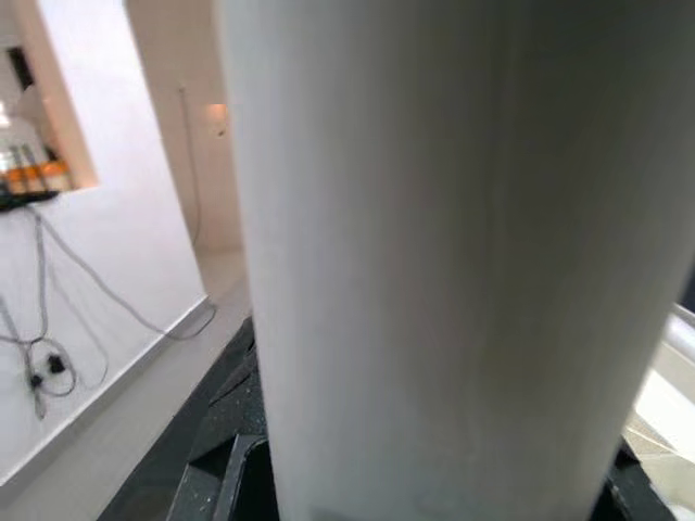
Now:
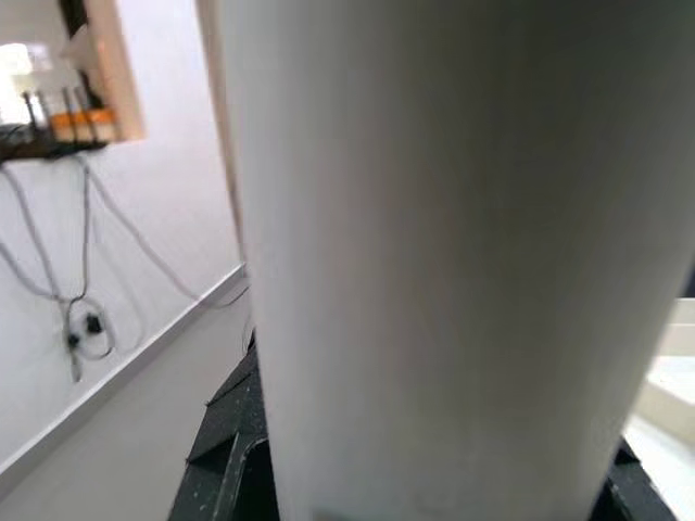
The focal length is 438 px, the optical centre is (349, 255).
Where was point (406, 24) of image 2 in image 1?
out of view
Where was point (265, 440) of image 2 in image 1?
on the gripper
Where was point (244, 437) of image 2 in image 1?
on the gripper
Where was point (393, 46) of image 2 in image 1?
out of view
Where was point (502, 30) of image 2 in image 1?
on the gripper
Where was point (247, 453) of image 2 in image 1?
on the gripper
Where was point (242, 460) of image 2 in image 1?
on the gripper
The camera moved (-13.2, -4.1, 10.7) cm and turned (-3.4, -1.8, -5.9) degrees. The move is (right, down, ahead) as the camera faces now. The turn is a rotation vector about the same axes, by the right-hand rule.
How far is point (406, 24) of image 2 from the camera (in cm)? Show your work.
Same point in image 1: out of view, so can't triangulate
Depth by eye ≈ 4.0 cm
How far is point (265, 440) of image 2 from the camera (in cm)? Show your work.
Same point in image 1: it moves with the camera, so can't triangulate
Depth by eye ≈ 6.6 cm
